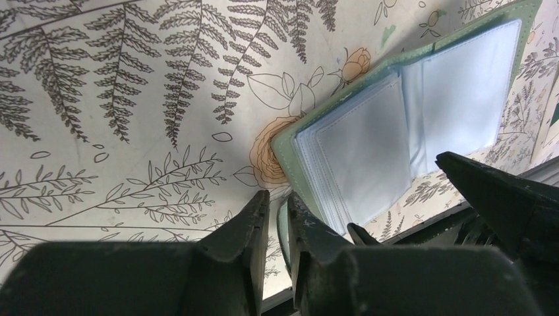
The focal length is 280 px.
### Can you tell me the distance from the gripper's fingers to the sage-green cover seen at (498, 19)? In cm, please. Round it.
around 15 centimetres

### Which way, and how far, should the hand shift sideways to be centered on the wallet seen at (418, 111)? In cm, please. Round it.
right: 8 centimetres

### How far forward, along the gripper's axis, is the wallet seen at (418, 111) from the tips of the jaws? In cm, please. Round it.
around 5 centimetres

